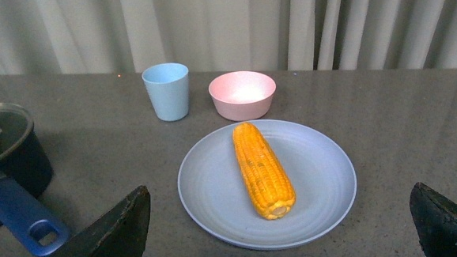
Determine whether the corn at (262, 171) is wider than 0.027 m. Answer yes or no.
Yes

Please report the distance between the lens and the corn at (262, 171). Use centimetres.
37.4

